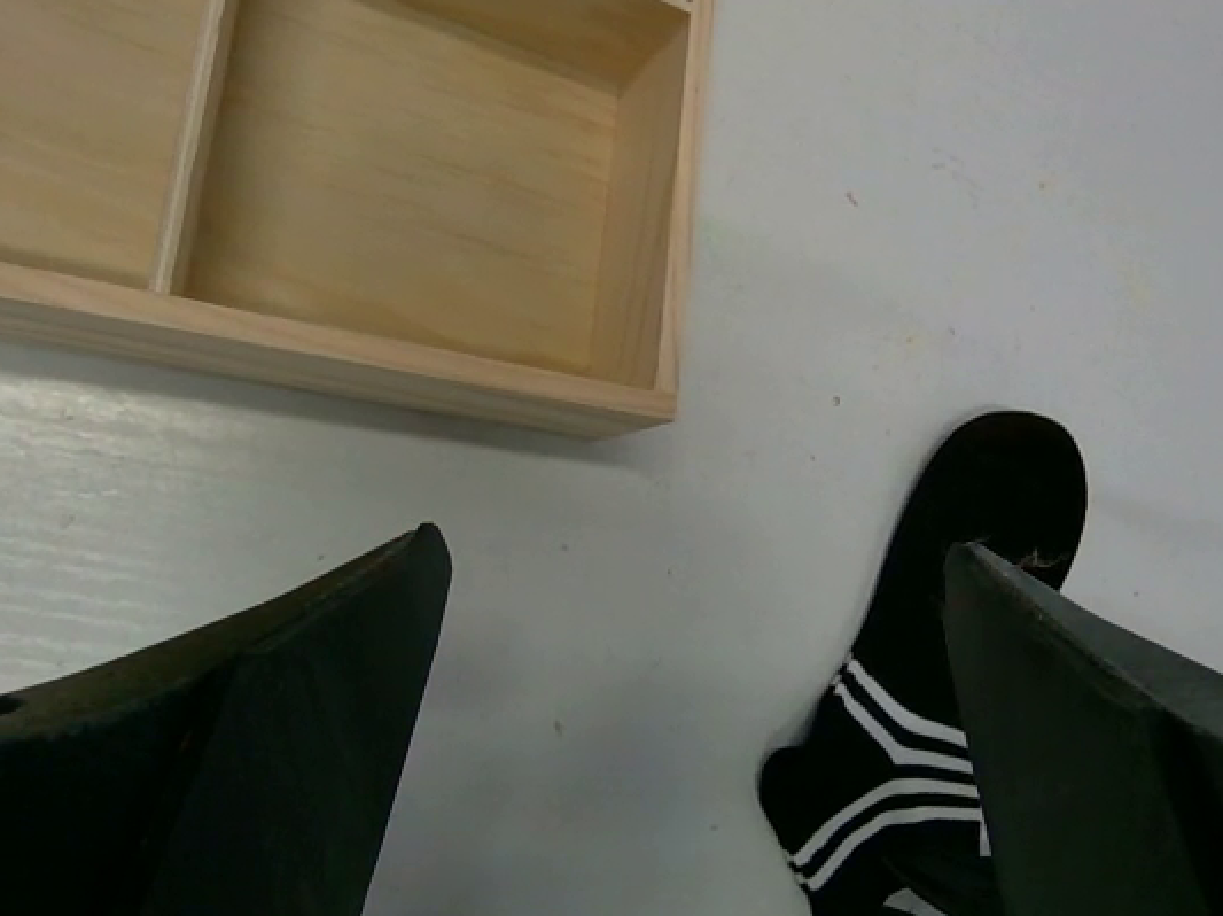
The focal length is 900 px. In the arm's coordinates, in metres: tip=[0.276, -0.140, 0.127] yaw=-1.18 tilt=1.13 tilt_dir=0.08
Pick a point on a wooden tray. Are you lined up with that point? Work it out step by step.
Wooden tray: pixel (352, 145)
Where the gripper would land if lowered straight down: (481, 570)
Offset right in the picture ≈ -0.043 m
Offset up in the picture ≈ 0.111 m
Picture right, in the arm's axes = (cos(yaw), sin(yaw)) = (cos(-1.18), sin(-1.18)) = (0.381, -0.925)
Picture up, in the arm's axes = (-sin(yaw), cos(yaw)) = (0.925, 0.381)
Move = offset right × picture right + offset up × picture up = -0.043 × (0.381, -0.925) + 0.111 × (0.925, 0.381) = (0.086, 0.082) m
Goal = tip + move = (0.276, -0.140) + (0.086, 0.082) = (0.362, -0.058) m
Distance to move = √(0.086² + 0.082²) = 0.119 m
Lined up (within 0.02 m)? 0.119 ≥ 0.02, so no
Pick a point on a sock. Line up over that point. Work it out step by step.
Sock: pixel (877, 777)
Where the gripper would land if lowered straight down: (481, 570)
Offset right in the picture ≈ 0.138 m
Offset up in the picture ≈ -0.067 m
Picture right, in the arm's axes = (cos(yaw), sin(yaw)) = (cos(-1.18), sin(-1.18)) = (0.381, -0.925)
Picture up, in the arm's axes = (-sin(yaw), cos(yaw)) = (0.925, 0.381)
Move = offset right × picture right + offset up × picture up = 0.138 × (0.381, -0.925) + (-0.067) × (0.925, 0.381) = (-0.009, -0.153) m
Goal = tip + move = (0.276, -0.140) + (-0.009, -0.153) = (0.267, -0.293) m
Distance to move = √((-0.009)² + (-0.153)²) = 0.153 m
Lined up before moving (within 0.02 m)? 0.153 ≥ 0.02, so no
